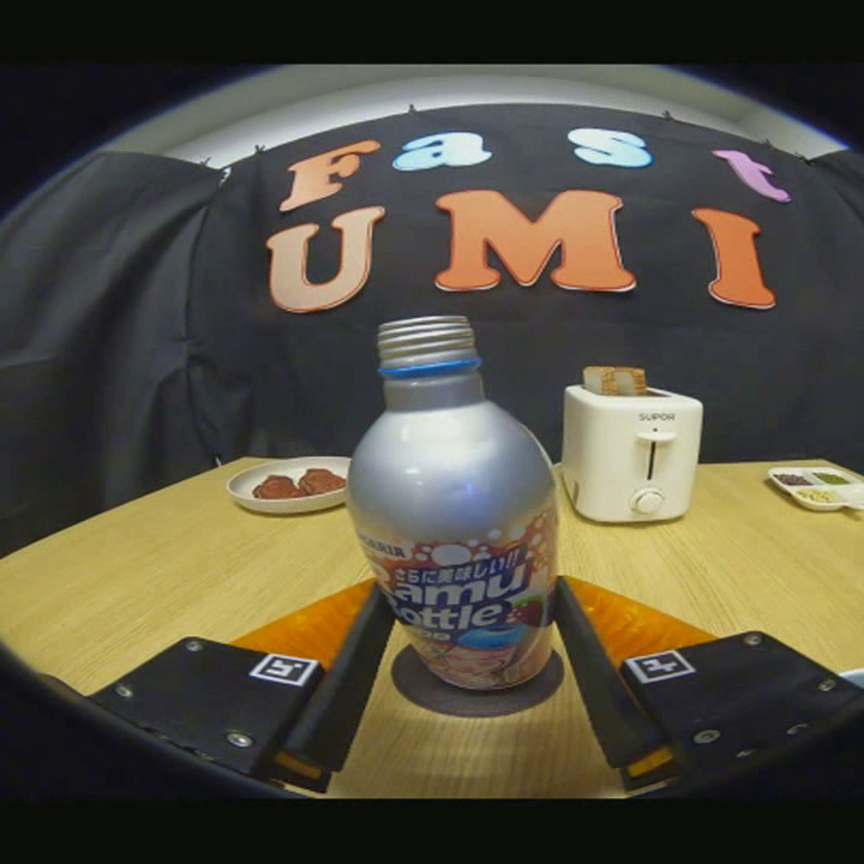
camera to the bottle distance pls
10.0 centimeters
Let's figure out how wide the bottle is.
6.1 centimeters
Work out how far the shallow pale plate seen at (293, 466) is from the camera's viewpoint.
65.5 centimeters
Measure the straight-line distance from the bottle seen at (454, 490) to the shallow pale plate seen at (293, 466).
62.8 centimeters
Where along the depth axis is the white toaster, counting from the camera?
39.5 centimeters
